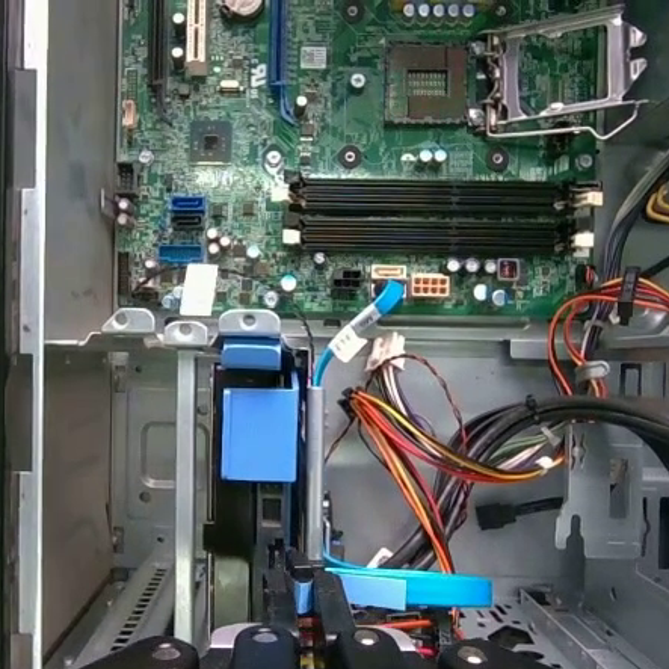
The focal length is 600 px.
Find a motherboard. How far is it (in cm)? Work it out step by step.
Pixel: (307, 151)
Opposite edges: (118, 159), (595, 159)
Size in the image = 595 - 118 = 477 px
Physical size: about 24.6 cm
Distance from the camera = focal length * physical size / size in the image = 600 * 24.6 / 477 = 30.9 cm
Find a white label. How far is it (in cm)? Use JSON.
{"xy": [203, 275], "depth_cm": 25.4}
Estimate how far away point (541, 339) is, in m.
0.312
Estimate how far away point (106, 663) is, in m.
0.100
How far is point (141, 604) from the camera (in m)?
0.262
